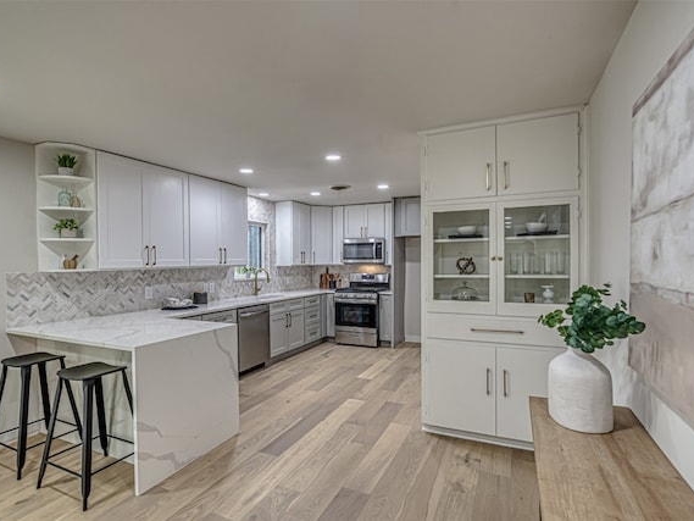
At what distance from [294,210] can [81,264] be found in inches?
134

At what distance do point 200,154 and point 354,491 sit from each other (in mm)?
2995

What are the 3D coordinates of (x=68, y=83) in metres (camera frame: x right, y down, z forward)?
(-1.52, -0.97, 2.02)

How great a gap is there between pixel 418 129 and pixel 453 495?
2.48 meters

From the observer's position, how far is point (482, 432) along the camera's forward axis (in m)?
2.83

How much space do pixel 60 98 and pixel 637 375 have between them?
3.27 m

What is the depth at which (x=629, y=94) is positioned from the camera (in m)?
1.63

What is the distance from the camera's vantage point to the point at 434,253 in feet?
9.88

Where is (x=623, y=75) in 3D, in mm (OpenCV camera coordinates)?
(1238, -830, 1707)

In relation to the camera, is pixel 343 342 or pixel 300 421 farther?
pixel 343 342

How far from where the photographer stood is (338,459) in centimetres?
270

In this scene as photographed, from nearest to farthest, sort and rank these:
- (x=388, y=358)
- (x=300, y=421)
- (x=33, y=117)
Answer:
(x=33, y=117) < (x=300, y=421) < (x=388, y=358)

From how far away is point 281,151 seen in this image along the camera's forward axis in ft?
11.0

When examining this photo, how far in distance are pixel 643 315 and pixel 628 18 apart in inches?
47.9

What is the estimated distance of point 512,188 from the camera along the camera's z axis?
270cm

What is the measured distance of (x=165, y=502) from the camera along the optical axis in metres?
2.22

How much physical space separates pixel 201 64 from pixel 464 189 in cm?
193

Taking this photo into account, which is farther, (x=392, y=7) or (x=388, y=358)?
(x=388, y=358)

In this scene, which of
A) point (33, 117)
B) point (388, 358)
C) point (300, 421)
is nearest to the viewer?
point (33, 117)

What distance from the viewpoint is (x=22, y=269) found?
2.99 m

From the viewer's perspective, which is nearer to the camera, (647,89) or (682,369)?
(682,369)

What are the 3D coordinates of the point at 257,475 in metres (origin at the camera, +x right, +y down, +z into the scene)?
(-0.60, 1.44, 2.50)

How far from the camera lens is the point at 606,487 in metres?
1.05
